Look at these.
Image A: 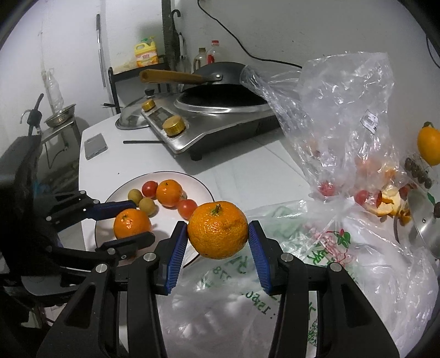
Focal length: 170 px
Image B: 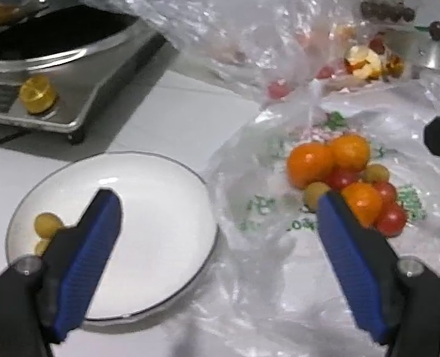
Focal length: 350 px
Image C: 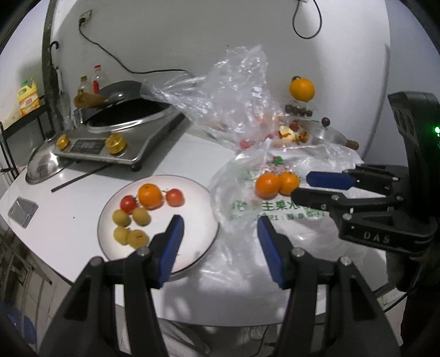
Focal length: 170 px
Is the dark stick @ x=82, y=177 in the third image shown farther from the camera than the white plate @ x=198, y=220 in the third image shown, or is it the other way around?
The dark stick.

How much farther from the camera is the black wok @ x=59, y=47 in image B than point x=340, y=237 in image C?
308 millimetres.

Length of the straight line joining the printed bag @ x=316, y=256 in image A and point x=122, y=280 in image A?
216 millimetres.

